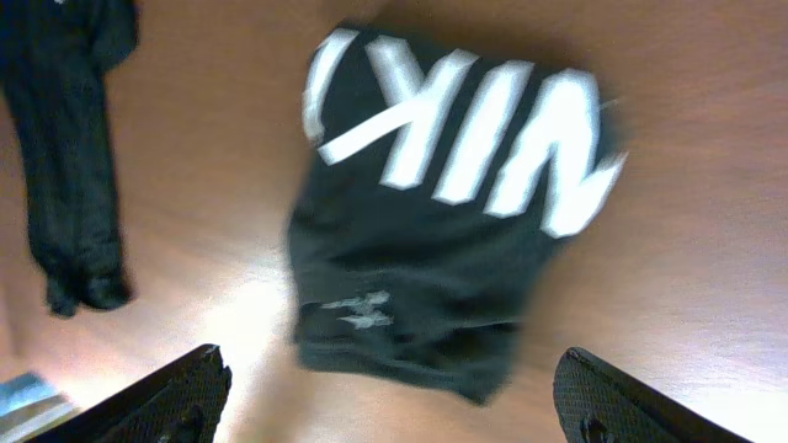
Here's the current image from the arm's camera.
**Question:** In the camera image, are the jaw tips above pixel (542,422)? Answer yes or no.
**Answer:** Yes.

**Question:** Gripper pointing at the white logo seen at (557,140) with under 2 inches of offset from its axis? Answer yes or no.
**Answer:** No.

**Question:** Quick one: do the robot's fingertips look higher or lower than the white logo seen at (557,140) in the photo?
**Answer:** Lower.

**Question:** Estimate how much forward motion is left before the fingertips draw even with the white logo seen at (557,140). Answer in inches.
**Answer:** 6.1 inches.

